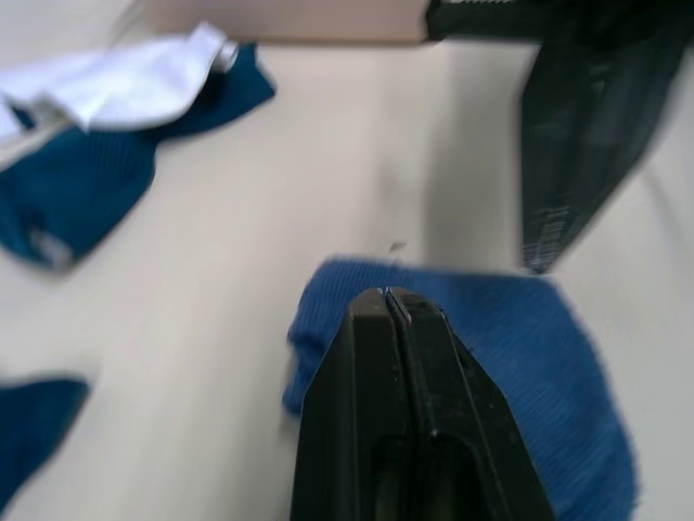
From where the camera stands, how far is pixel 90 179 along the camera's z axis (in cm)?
21.1

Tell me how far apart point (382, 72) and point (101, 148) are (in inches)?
6.54

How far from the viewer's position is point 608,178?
0.095 meters

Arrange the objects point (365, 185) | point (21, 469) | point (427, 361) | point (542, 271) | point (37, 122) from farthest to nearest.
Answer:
point (37, 122) → point (365, 185) → point (21, 469) → point (542, 271) → point (427, 361)

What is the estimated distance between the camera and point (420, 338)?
0.232 ft

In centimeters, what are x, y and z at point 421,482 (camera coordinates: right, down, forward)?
(1.0, 3.1, 5.9)

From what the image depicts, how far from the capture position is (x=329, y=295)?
144 millimetres

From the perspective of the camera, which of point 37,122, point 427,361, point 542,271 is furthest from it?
point 37,122

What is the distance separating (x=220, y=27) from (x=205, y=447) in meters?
0.266

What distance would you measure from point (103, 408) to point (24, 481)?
0.028 meters

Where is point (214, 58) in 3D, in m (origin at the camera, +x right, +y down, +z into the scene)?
(-0.076, -0.115, 0.243)

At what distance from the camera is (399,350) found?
7.0 cm

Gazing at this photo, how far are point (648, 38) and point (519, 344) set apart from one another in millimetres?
81

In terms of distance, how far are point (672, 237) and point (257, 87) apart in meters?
0.221

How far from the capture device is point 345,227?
0.189 meters

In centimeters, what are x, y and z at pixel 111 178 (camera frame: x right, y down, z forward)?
(-11.8, -4.0, 21.3)

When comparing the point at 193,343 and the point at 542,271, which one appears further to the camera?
the point at 193,343

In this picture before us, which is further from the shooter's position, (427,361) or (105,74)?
(105,74)

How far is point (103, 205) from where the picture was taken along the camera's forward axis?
0.666ft

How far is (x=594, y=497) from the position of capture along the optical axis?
10.0 cm

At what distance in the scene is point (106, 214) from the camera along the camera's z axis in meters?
0.201

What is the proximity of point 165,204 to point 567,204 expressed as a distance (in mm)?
178

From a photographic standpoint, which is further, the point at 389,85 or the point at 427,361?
the point at 389,85
